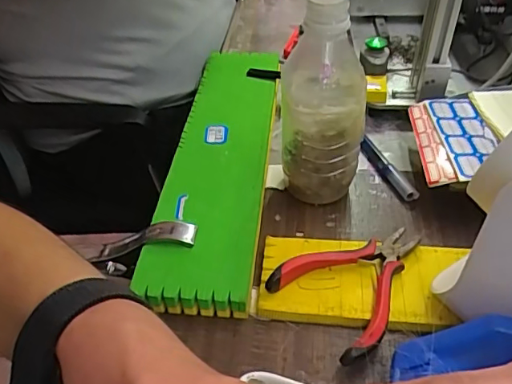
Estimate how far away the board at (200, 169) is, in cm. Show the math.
Edge pixels: (221, 53), (188, 314)
Real size: about 24.2 cm
Size in pixels = sqrt((221 - 188)^2 + (314 - 53)^2) = 263 px
Focal length: about 490 px
Distance from the camera = focal length * real size / size in pixels = 490 * 24.2 / 263 = 45.1 cm
